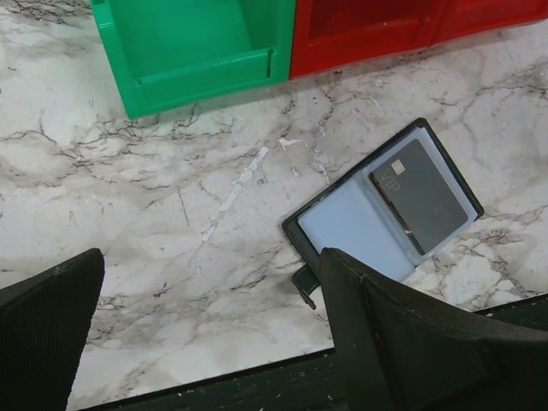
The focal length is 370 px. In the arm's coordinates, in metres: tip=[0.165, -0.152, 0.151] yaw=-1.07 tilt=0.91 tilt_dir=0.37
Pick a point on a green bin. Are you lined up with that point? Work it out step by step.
Green bin: at (194, 50)
Going straight down, the gripper lands at: (187, 238)
Error right in the image ≈ 0.005 m
Error up in the image ≈ 0.146 m
Image right, in the arm's axes = (cos(yaw), sin(yaw)) = (cos(-1.07), sin(-1.07)) = (0.480, -0.877)
Image up, in the arm's axes = (-sin(yaw), cos(yaw)) = (0.877, 0.480)
Move = error right × image right + error up × image up = 0.005 × (0.480, -0.877) + 0.146 × (0.877, 0.480) = (0.130, 0.066) m
Target = tip + move = (0.165, -0.152) + (0.130, 0.066) = (0.295, -0.086) m
Length of the move = √(0.130² + 0.066²) = 0.146 m
Lined up (within 0.02 m)? 0.146 ≥ 0.02, so no
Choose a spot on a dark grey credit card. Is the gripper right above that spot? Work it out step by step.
Dark grey credit card: at (408, 181)
Going straight down, the gripper lands at: (187, 238)
Error right in the image ≈ 0.181 m
Error up in the image ≈ 0.046 m
Image right, in the arm's axes = (cos(yaw), sin(yaw)) = (cos(-1.07), sin(-1.07)) = (0.480, -0.877)
Image up, in the arm's axes = (-sin(yaw), cos(yaw)) = (0.877, 0.480)
Move = error right × image right + error up × image up = 0.181 × (0.480, -0.877) + 0.046 × (0.877, 0.480) = (0.127, -0.137) m
Target = tip + move = (0.165, -0.152) + (0.127, -0.137) = (0.292, -0.289) m
Length of the move = √(0.127² + (-0.137)²) = 0.187 m
Lined up (within 0.02 m)? 0.187 ≥ 0.02, so no
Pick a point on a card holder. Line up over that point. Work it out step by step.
Card holder: at (385, 223)
Going straight down, the gripper lands at: (187, 238)
Error right in the image ≈ 0.163 m
Error up in the image ≈ 0.011 m
Image right, in the arm's axes = (cos(yaw), sin(yaw)) = (cos(-1.07), sin(-1.07)) = (0.480, -0.877)
Image up, in the arm's axes = (-sin(yaw), cos(yaw)) = (0.877, 0.480)
Move = error right × image right + error up × image up = 0.163 × (0.480, -0.877) + 0.011 × (0.877, 0.480) = (0.088, -0.138) m
Target = tip + move = (0.165, -0.152) + (0.088, -0.138) = (0.253, -0.290) m
Length of the move = √(0.088² + (-0.138)²) = 0.164 m
Lined up to begin with (within 0.02 m)? 0.164 ≥ 0.02, so no
